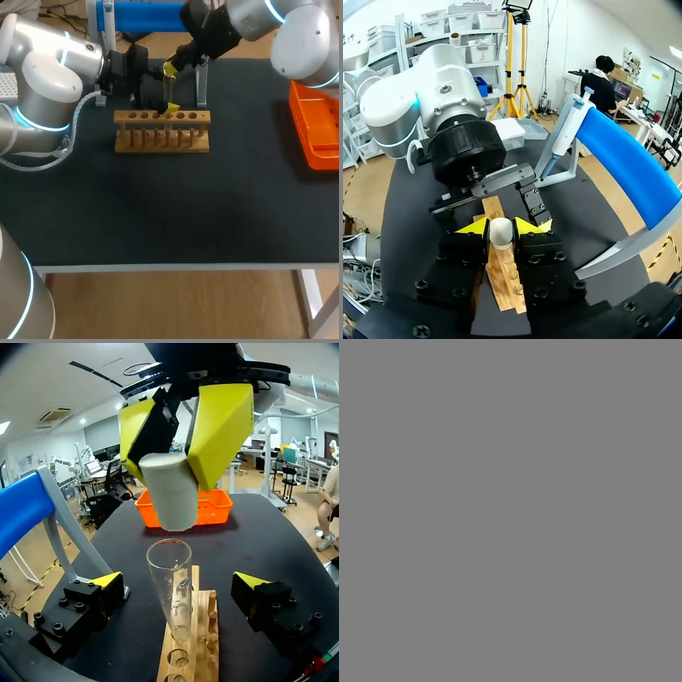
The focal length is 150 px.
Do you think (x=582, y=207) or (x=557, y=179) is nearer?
(x=582, y=207)

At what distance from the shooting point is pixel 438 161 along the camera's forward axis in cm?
10.1

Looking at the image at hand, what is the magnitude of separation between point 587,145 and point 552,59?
257.4 centimetres

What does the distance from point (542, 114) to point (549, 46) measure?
1.275 m

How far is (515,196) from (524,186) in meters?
0.242

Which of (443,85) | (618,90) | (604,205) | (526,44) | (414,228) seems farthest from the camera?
(526,44)

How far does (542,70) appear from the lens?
2068 millimetres

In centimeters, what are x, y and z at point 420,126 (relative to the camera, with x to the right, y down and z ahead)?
(-114.7, -53.2, 155.1)

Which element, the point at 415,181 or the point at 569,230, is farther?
the point at 415,181

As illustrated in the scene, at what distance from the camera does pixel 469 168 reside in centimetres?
11.6

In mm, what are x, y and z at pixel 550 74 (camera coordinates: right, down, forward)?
(707, -1654, 2173)

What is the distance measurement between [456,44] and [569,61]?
6.769 feet

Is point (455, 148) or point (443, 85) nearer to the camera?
point (455, 148)

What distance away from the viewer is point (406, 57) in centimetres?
91.1

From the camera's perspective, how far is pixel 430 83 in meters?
0.155

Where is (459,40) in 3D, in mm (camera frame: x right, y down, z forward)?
(-480, -1242, 961)

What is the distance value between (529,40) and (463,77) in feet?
7.785

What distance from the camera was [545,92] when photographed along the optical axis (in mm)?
2343

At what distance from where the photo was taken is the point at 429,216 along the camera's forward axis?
349 millimetres

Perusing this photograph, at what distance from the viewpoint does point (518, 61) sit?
5.967 ft

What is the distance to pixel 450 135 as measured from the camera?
4.00 inches

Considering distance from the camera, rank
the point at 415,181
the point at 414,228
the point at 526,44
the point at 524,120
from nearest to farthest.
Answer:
the point at 414,228 < the point at 415,181 < the point at 524,120 < the point at 526,44

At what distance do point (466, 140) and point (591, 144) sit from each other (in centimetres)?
22.1
